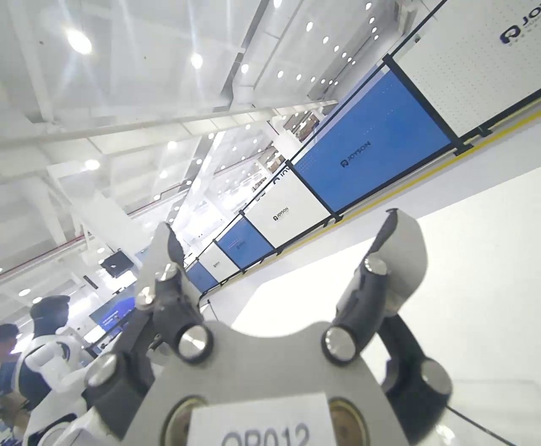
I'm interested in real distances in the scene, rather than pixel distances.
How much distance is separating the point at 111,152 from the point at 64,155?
90.6 centimetres

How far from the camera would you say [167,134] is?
605.6 centimetres

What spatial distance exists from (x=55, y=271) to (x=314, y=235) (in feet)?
25.622

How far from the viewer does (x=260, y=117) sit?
339.28 inches

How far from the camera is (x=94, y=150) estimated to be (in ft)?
15.786

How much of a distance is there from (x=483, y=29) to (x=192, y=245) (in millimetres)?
7968

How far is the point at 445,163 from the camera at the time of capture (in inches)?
69.73

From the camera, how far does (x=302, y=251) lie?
8.911ft

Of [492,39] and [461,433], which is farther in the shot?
[492,39]

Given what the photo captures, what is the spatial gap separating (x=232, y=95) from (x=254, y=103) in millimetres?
1187

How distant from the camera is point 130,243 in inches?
199.39

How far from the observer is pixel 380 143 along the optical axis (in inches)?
80.41

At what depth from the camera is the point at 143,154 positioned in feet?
19.662

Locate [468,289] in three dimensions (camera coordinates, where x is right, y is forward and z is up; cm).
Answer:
(25.8, 25.2, -10.0)

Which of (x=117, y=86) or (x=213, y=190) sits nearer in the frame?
(x=117, y=86)

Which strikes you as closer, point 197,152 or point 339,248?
point 339,248

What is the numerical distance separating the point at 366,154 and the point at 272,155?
7044 millimetres

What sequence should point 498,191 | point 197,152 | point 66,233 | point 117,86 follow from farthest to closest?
point 197,152 > point 66,233 > point 117,86 > point 498,191

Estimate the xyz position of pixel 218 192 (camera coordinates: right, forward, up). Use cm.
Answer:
(-221.7, 778.0, 87.5)

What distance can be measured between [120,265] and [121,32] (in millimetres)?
5433

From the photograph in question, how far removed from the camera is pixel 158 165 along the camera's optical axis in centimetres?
677.0

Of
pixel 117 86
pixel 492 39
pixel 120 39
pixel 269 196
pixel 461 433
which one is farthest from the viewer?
pixel 117 86

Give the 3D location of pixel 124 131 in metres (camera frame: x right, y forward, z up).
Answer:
(-4.296, 5.387, 2.373)
